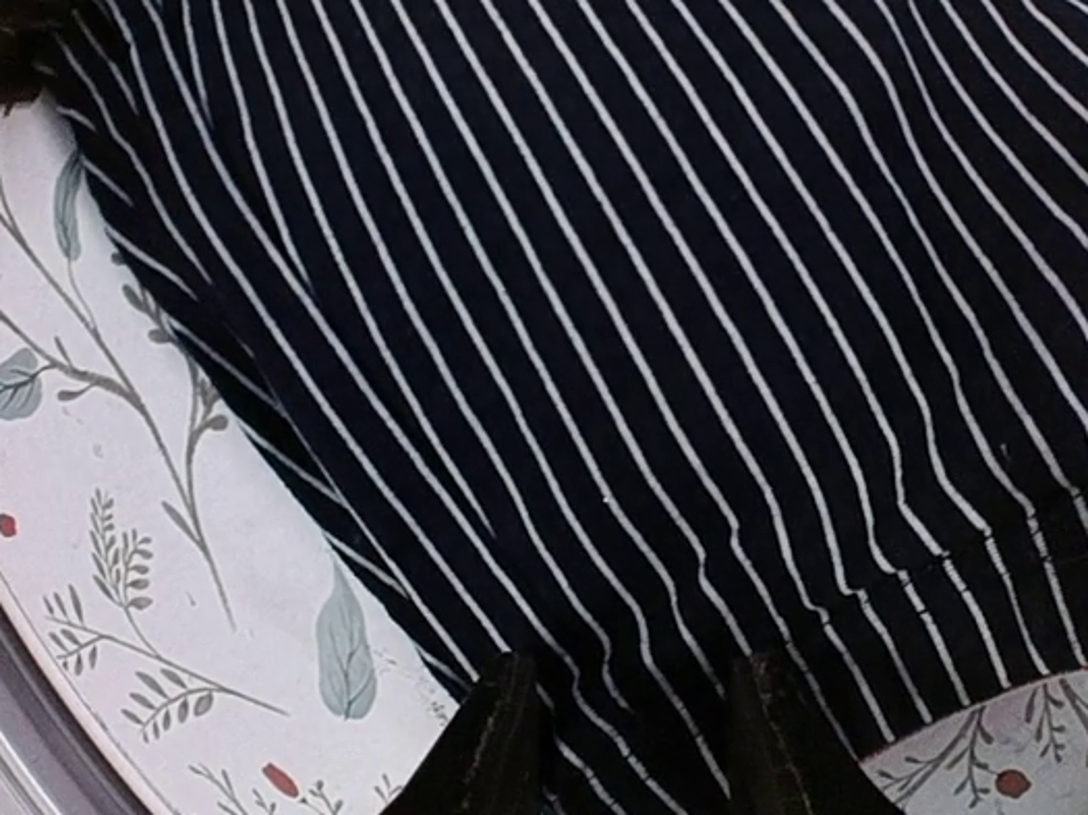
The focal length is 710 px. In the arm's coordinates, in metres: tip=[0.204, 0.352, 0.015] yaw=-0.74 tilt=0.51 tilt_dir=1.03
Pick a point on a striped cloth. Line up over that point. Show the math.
Striped cloth: at (713, 241)
Going straight down, the gripper lands at: (636, 665)
Gap right in the image ≈ 0.013 m
Gap up in the image ≈ 0.063 m
Image right, in the arm's axes = (cos(yaw), sin(yaw)) = (cos(-0.74), sin(-0.74)) = (0.738, -0.674)
Image up, in the arm's axes = (-sin(yaw), cos(yaw)) = (0.674, 0.738)
Move = gap right × image right + gap up × image up = 0.013 × (0.738, -0.674) + 0.063 × (0.674, 0.738) = (0.052, 0.038) m
Target = tip + move = (0.204, 0.352) + (0.052, 0.038) = (0.256, 0.390) m
Length of the move = √(0.052² + 0.038²) = 0.064 m
Lined up before the move (within 0.02 m)? 0.064 ≥ 0.02, so no
